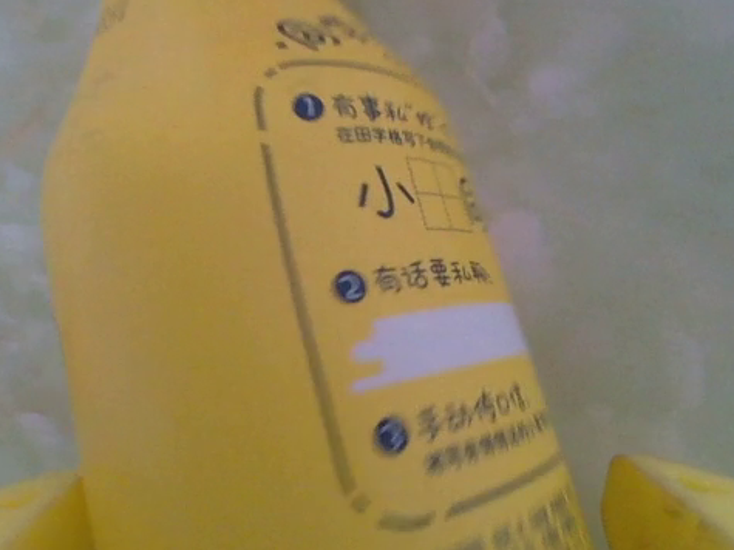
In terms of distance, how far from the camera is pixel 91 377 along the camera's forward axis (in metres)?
0.075

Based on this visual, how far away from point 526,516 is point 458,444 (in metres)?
0.013

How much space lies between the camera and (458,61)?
0.130 meters

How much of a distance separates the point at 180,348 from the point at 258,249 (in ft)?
0.048

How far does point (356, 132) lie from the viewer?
0.079 meters

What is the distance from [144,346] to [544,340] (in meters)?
0.077

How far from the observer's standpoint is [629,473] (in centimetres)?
8.7

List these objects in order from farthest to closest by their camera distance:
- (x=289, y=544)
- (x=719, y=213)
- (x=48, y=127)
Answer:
(x=48, y=127) > (x=719, y=213) > (x=289, y=544)

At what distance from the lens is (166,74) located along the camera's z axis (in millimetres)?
78

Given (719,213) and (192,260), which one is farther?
(719,213)

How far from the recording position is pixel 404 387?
0.230ft

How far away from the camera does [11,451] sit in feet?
0.487

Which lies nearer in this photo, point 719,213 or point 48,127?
point 719,213

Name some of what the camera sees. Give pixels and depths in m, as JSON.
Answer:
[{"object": "all-yellow plastic bottle", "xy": [294, 285], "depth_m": 0.070}]

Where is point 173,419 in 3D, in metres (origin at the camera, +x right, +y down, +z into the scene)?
(-0.022, 0.017, 0.069)

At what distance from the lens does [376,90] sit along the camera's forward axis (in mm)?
84

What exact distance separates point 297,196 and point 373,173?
1.1 cm

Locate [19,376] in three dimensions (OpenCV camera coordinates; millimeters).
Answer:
(-89, 26, 151)
